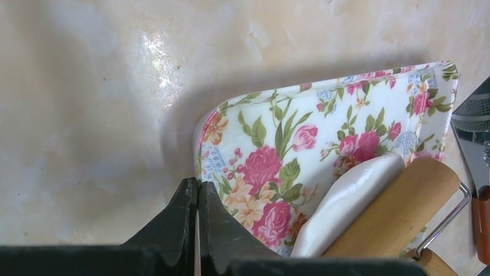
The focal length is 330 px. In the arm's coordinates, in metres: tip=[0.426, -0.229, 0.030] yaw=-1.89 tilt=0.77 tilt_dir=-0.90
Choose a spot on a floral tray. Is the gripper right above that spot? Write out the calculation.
Floral tray: pixel (282, 139)
Spot straight below the gripper: (185, 182)
Offset right in the image ≈ 0.058 m
Offset up in the image ≈ 0.015 m
Image right, in the arm's axes = (cos(yaw), sin(yaw)) = (cos(-1.89), sin(-1.89)) = (-0.314, -0.949)
Image up, in the arm's axes = (-sin(yaw), cos(yaw)) = (0.949, -0.314)
Move = offset right × image right + offset up × image up = 0.058 × (-0.314, -0.949) + 0.015 × (0.949, -0.314) = (-0.004, -0.060) m
New position = tip + move = (0.426, -0.229) + (-0.004, -0.060) = (0.422, -0.289) m
Distance to move = √((-0.004)² + (-0.060)²) = 0.060 m
Lined up (within 0.02 m)? 0.060 ≥ 0.02, so no
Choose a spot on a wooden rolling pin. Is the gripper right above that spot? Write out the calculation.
Wooden rolling pin: pixel (407, 205)
Spot straight below the gripper: (185, 182)
Offset right in the image ≈ 0.139 m
Offset up in the image ≈ -0.029 m
Image right, in the arm's axes = (cos(yaw), sin(yaw)) = (cos(-1.89), sin(-1.89)) = (-0.314, -0.949)
Image up, in the arm's axes = (-sin(yaw), cos(yaw)) = (0.949, -0.314)
Move = offset right × image right + offset up × image up = 0.139 × (-0.314, -0.949) + (-0.029) × (0.949, -0.314) = (-0.071, -0.123) m
New position = tip + move = (0.426, -0.229) + (-0.071, -0.123) = (0.355, -0.352) m
Distance to move = √((-0.071)² + (-0.123)²) = 0.142 m
Lined up (within 0.02 m)? 0.142 ≥ 0.02, so no
